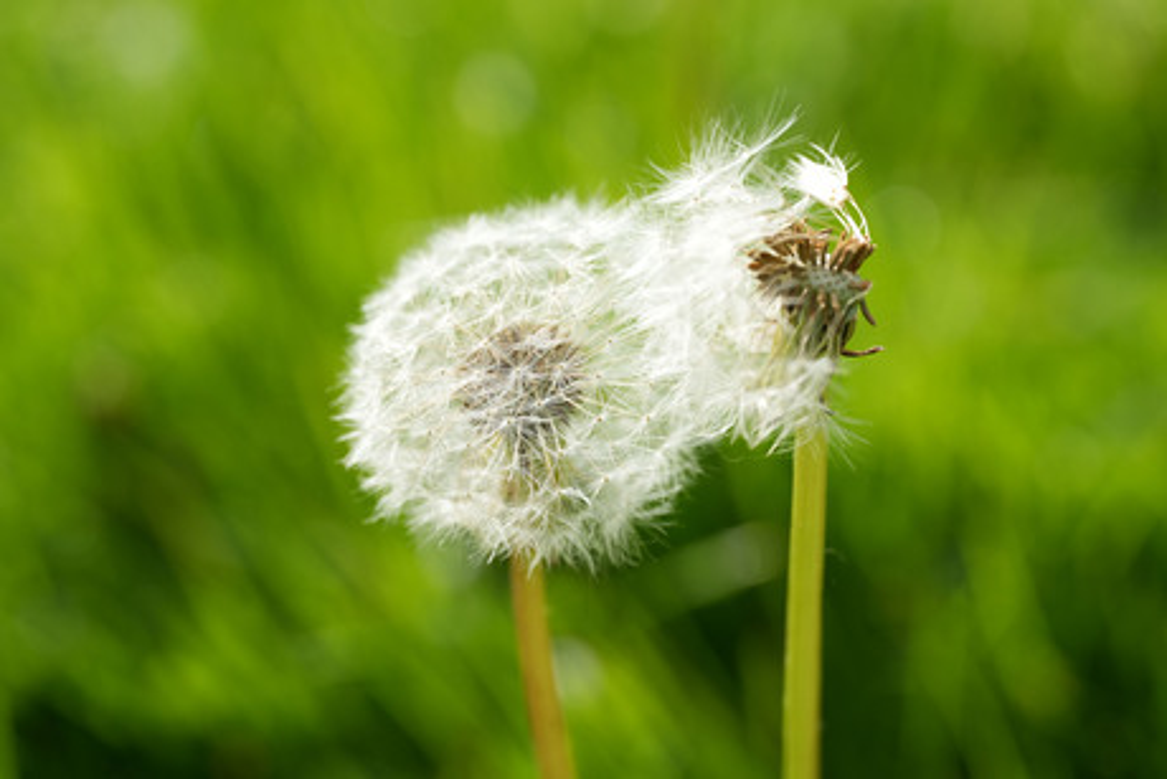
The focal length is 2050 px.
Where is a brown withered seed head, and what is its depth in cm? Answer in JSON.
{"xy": [815, 285], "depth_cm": 23.7}
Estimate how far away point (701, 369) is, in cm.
25.4
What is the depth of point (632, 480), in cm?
27.4
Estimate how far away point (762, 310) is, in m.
0.246
